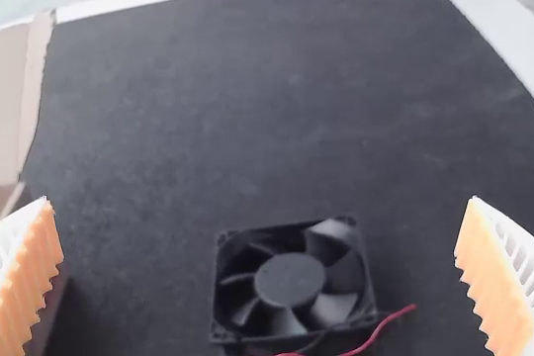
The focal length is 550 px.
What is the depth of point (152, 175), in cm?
47.9
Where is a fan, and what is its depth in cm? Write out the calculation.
Position in the image: (292, 282)
Edges: (214, 292), (368, 270)
Size in the image = sqrt((368 - 214)**2 + (292 - 270)**2) = 156 px
Real size ~ 9.1 cm
Distance from the camera = focal length * real size / size in the image = 550 * 9.1 / 156 = 32.1 cm
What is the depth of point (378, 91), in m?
0.539
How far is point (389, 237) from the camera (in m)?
0.361
